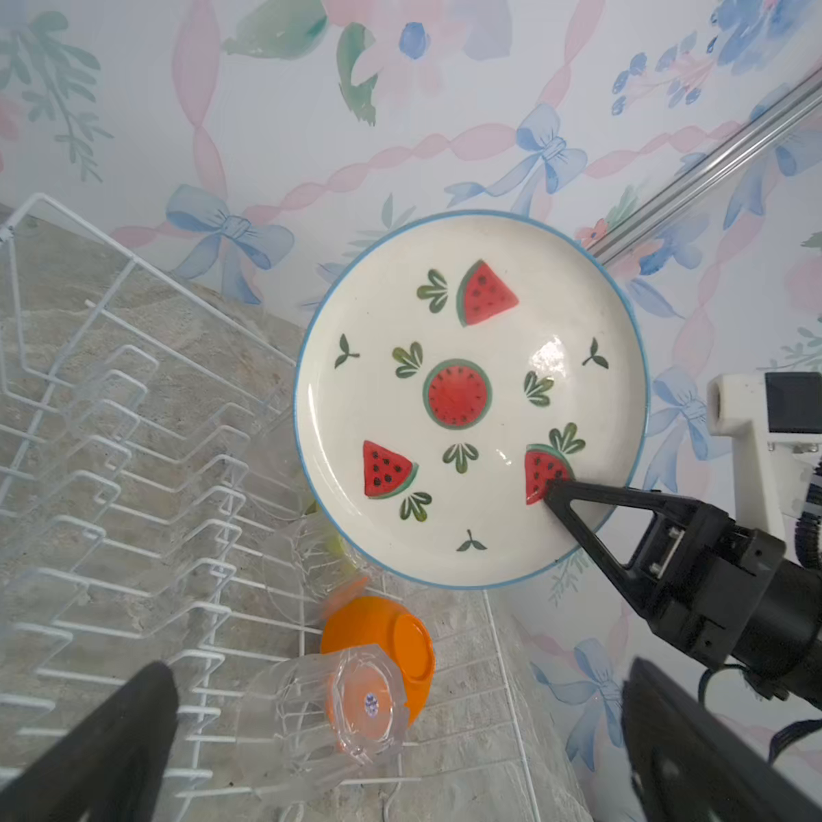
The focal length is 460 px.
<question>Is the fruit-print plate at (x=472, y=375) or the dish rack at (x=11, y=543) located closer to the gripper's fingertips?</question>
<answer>the fruit-print plate</answer>
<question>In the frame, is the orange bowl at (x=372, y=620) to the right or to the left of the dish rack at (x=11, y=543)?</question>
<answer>right</answer>
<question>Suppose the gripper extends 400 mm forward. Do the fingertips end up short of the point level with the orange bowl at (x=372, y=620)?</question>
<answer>no</answer>
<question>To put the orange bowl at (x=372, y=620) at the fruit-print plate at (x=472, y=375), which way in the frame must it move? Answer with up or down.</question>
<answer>up</answer>
